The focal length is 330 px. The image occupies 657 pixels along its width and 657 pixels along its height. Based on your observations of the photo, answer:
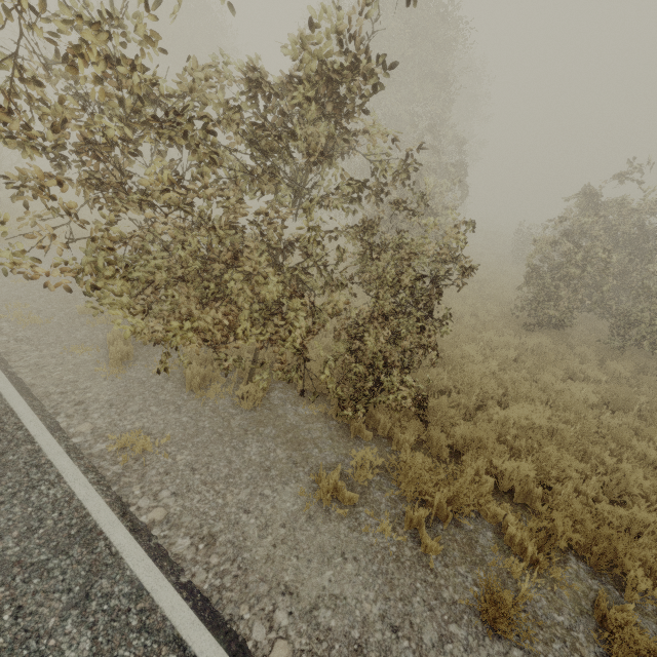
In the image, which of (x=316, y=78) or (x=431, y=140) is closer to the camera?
(x=316, y=78)

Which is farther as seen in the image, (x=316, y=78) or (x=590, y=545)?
(x=590, y=545)

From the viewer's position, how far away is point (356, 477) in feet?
15.6

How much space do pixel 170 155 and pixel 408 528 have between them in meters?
27.5

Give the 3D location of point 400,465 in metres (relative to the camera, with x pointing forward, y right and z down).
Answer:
(4.70, 1.04, 1.96)

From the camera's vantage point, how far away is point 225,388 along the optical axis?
621 cm

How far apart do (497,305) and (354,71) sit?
40.3 feet

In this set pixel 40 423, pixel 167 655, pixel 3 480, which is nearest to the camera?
pixel 167 655

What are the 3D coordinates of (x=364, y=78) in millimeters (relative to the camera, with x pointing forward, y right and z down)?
(3316, 368, -2524)

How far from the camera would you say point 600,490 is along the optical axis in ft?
17.5

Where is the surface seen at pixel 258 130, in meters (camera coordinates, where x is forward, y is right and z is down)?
(3.51, -0.75, -2.11)

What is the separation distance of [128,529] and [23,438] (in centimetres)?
214

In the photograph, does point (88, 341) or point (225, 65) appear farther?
point (88, 341)

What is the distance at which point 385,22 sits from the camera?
47.2 ft

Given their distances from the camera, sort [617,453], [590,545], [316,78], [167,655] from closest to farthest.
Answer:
[167,655] < [316,78] < [590,545] < [617,453]

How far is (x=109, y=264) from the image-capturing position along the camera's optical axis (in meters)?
3.18

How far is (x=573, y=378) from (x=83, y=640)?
36.7ft

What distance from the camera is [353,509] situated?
437 cm

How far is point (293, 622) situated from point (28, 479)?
3418mm

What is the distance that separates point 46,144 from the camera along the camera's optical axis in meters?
35.0

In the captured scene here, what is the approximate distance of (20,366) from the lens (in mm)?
5781

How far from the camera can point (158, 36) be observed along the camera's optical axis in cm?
255

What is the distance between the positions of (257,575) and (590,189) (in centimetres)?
1426
